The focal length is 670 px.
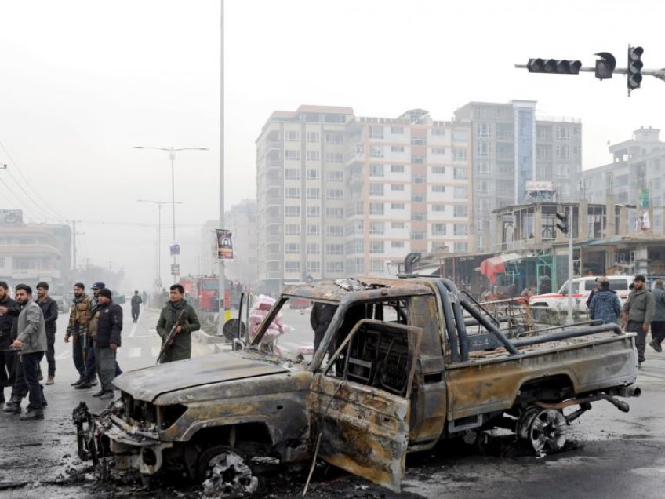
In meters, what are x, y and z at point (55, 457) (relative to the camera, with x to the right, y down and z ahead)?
(-2.91, 2.18, 7.05)

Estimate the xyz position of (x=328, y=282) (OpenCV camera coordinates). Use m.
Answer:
(-0.03, 0.32, 6.43)

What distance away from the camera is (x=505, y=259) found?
36.3 meters

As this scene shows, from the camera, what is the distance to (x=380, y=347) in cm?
627

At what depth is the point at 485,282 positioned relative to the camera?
4134 centimetres

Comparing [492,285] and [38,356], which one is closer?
[38,356]

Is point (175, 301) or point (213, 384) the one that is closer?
point (213, 384)

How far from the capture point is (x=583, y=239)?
37125 mm

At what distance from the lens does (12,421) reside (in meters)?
9.03

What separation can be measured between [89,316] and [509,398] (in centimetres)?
753

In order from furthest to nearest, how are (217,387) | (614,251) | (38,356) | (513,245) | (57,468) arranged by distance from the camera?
(513,245) > (614,251) > (38,356) > (57,468) > (217,387)

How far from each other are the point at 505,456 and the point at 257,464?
2643mm

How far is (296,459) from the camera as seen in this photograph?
18.5 feet

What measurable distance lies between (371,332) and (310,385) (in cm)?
94

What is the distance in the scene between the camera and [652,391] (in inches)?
420

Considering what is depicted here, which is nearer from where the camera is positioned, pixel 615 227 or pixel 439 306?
pixel 439 306

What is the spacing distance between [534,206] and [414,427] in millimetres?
36655

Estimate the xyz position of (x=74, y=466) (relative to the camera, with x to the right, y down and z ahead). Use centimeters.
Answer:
(-256, 215, 667)

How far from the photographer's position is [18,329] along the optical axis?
30.5 feet

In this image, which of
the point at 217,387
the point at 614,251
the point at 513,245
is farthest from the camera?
the point at 513,245

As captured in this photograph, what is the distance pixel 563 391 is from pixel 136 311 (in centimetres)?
2813

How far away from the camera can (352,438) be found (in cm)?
530

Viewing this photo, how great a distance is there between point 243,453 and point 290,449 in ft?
1.32
